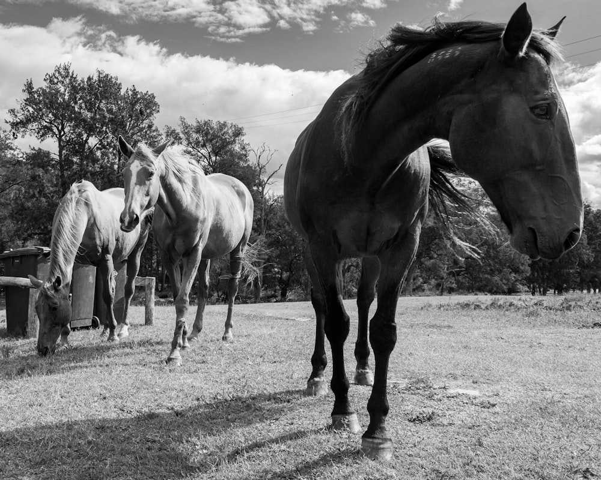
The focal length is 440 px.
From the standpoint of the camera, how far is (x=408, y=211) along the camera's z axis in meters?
2.85

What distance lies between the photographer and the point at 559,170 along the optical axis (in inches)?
71.7

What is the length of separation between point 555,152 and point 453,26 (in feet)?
3.17

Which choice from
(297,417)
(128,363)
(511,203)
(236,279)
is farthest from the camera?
(236,279)

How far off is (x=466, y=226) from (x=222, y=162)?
30.3 m

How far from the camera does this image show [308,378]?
4473 mm

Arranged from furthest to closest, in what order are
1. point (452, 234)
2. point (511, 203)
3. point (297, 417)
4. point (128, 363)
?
point (128, 363) > point (452, 234) > point (297, 417) > point (511, 203)

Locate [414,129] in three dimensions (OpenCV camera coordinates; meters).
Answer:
(0.63, -0.60, 2.42)

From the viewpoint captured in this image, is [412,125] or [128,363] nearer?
[412,125]

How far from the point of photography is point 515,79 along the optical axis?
1.94 m

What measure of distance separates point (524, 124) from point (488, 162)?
206mm

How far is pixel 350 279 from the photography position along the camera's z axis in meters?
37.2

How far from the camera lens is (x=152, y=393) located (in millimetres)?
3922

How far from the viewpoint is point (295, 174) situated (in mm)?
3781

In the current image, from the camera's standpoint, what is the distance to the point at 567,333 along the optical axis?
26.4 ft

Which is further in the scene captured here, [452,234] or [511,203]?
[452,234]

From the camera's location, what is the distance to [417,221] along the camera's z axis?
304 cm

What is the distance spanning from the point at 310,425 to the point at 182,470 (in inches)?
38.1

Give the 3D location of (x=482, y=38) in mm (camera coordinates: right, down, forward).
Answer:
(905, -1007, 2205)

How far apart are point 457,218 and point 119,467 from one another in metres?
3.29

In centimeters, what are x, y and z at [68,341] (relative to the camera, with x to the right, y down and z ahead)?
(-356, 156, 681)

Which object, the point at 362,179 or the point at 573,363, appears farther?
the point at 573,363

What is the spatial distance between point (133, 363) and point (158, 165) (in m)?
2.36
